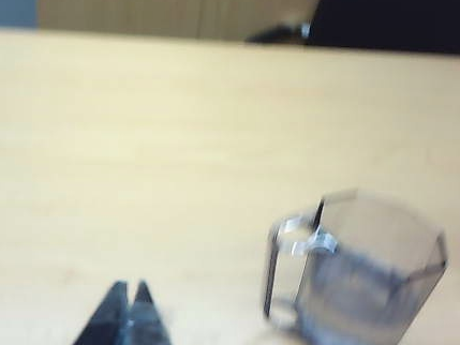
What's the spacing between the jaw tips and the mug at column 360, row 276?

Around 24 centimeters.

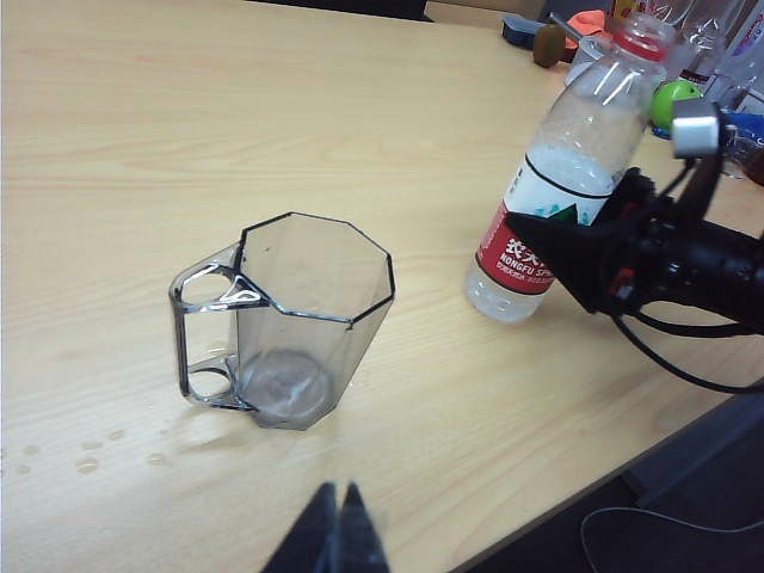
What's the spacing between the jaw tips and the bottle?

Around 31 centimeters.

